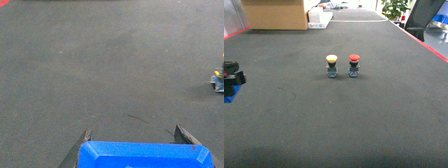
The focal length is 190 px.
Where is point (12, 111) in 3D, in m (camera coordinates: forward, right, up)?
(0.348, -0.186, -0.052)

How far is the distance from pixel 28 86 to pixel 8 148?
0.150 m

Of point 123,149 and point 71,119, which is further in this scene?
point 71,119

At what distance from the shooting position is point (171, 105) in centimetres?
34.4

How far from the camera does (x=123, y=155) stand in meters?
0.060

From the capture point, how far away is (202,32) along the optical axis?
58.1 cm

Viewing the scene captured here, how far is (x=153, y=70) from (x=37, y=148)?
289mm

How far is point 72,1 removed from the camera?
0.840 metres

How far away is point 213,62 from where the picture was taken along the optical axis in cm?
44.9

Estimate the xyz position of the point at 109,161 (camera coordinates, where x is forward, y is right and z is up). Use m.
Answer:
(0.060, -0.001, -0.025)

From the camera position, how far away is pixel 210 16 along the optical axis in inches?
26.80

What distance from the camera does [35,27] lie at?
64.6 centimetres

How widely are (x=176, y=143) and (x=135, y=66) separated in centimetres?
36.7

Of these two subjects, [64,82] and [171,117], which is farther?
[64,82]

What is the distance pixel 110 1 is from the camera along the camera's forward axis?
0.828m

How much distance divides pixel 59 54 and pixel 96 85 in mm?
172

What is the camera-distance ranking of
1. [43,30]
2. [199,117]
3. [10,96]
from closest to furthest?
1. [199,117]
2. [10,96]
3. [43,30]

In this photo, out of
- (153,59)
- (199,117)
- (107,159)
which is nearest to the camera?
(107,159)

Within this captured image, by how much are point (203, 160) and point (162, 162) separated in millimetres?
17

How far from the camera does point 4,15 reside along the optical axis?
2.424ft

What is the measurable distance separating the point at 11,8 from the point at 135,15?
1.695 ft

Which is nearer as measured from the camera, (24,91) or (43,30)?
(24,91)

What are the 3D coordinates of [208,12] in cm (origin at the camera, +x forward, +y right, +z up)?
(71.4, 36.8, 27.4)
